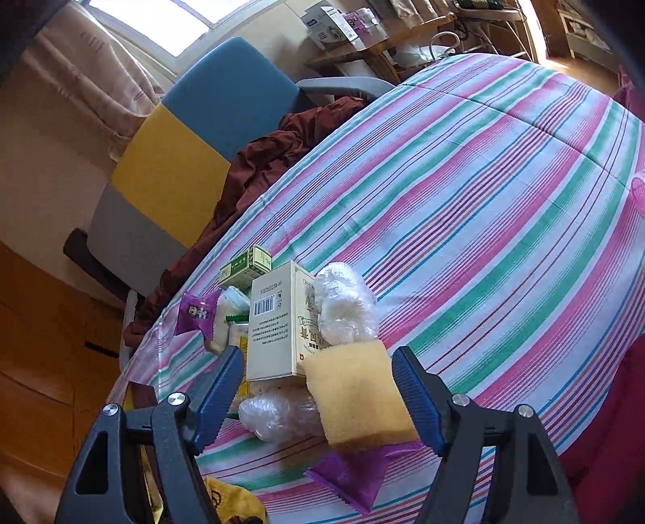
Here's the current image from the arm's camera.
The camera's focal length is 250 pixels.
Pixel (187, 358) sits 34 centimetres from the camera.
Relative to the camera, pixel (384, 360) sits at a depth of 14 centimetres.
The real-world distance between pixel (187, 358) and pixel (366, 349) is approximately 31 centimetres.
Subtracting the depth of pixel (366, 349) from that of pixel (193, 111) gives 49 centimetres.
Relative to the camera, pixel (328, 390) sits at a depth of 13 centimetres.
